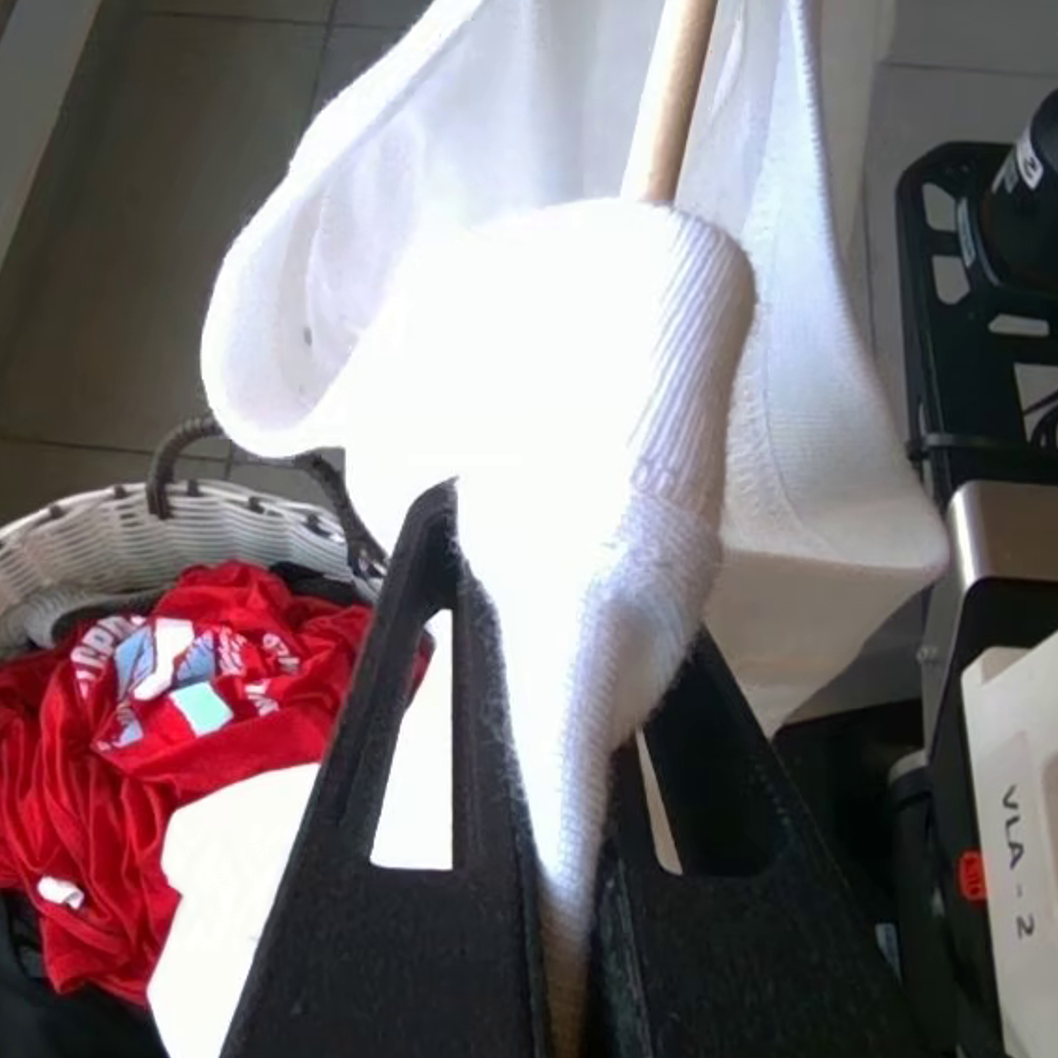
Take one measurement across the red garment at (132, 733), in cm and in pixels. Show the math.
Real size ≈ 21.7 cm
Edges: (18, 891), (253, 566)
Apparent size = √((253 - 18)² + (891 - 566)²) = 401 px
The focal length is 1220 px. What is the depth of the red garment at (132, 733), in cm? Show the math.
Distance from the camera = focal length · real size / apparent size = 1220 · 21.7 / 401 = 66.0 cm
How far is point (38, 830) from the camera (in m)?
0.64
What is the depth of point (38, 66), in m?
1.15
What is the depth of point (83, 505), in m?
0.71
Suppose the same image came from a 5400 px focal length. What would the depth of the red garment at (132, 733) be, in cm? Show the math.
Distance from the camera = focal length · real size / apparent size = 5400 · 21.7 / 401 = 292.2 cm
